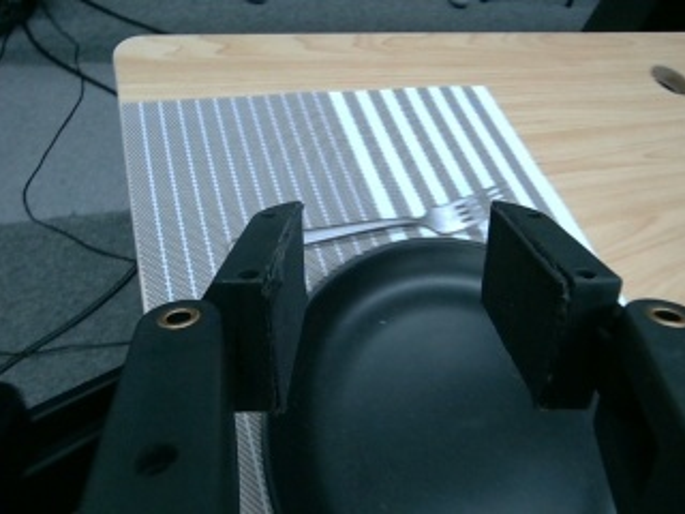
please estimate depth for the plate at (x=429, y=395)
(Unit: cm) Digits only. 25.0
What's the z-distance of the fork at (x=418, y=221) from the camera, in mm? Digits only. 318
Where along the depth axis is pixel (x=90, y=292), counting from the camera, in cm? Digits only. 94.0
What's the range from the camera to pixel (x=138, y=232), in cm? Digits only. 28.2
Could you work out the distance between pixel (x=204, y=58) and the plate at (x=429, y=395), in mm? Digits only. 306
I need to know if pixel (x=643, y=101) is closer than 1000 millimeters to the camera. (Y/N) Y.
